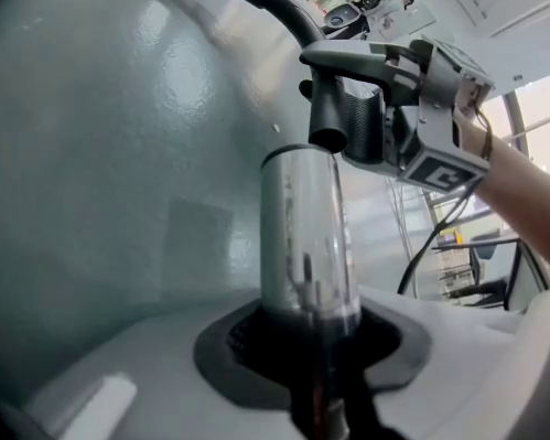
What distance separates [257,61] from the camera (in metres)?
0.162

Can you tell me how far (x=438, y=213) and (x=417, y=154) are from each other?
482.3cm

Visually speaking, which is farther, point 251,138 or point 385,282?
point 385,282

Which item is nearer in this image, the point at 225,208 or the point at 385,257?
the point at 225,208

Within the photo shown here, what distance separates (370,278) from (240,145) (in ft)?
0.814

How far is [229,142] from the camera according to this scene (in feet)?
0.393

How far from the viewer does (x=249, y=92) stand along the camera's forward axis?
0.469 feet

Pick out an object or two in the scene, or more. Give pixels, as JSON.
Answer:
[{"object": "shiny metal wand", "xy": [303, 240]}]

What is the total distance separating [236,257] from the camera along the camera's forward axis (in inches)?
4.30

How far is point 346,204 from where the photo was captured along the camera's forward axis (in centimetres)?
21.8

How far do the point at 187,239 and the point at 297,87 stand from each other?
0.257 m

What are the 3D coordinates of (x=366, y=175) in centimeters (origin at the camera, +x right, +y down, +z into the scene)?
(19.1, -9.2, 30.5)

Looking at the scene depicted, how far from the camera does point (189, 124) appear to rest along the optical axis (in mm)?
101

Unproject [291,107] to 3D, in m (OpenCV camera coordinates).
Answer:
(0.017, -0.145, 0.185)

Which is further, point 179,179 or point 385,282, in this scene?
point 385,282

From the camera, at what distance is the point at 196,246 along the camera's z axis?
0.094 meters

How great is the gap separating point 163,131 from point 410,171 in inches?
7.54

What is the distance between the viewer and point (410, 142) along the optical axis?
93mm
